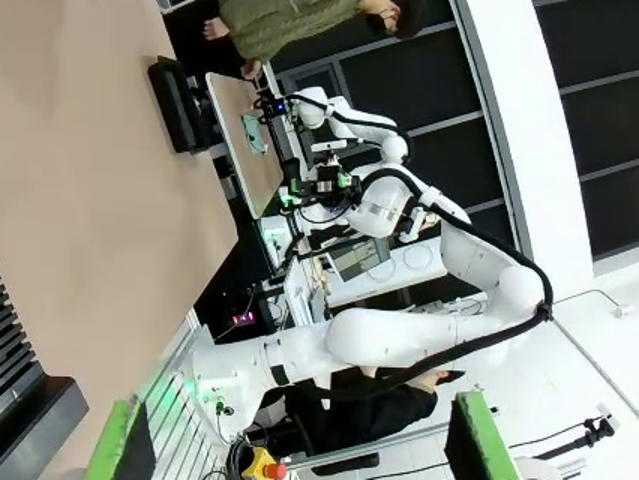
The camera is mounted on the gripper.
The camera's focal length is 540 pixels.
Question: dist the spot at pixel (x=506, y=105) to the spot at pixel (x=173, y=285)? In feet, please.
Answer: About 14.5 ft.

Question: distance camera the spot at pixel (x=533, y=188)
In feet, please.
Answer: About 15.5 ft.

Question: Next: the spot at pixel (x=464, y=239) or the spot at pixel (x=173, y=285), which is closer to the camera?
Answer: The spot at pixel (x=173, y=285).

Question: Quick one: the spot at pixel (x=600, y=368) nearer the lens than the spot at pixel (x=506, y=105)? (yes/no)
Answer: Yes.

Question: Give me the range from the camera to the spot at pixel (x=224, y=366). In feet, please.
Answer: About 3.4 ft.

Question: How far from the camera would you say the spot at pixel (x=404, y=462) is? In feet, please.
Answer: About 11.6 ft.

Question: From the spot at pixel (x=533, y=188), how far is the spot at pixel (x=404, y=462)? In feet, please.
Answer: About 8.9 ft.

